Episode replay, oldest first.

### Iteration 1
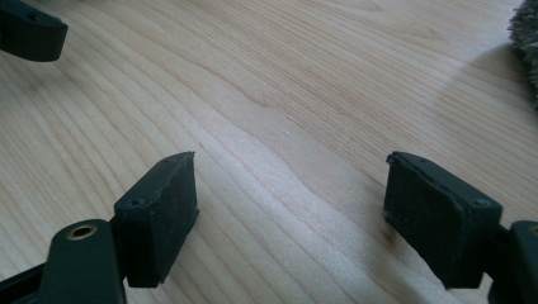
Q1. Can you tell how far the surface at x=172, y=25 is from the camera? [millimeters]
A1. 156


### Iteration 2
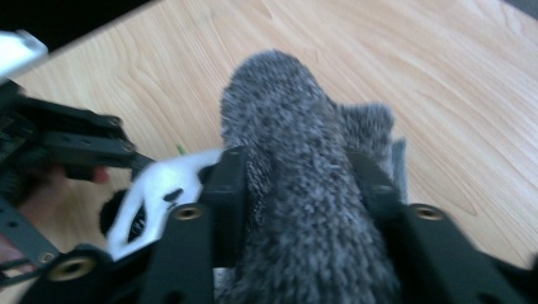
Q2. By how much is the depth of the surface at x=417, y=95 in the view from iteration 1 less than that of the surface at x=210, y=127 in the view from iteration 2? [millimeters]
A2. 137

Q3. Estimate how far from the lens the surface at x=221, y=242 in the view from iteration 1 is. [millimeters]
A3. 99

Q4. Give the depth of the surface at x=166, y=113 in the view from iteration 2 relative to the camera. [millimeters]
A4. 279

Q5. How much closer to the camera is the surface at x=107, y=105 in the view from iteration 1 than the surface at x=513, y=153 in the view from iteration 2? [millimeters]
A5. 83

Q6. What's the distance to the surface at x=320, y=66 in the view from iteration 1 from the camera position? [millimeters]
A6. 138

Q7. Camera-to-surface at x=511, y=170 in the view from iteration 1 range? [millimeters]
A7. 108

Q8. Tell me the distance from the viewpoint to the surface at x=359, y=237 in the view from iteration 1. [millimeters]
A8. 99

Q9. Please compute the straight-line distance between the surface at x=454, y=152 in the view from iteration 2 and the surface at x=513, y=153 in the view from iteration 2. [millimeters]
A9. 42

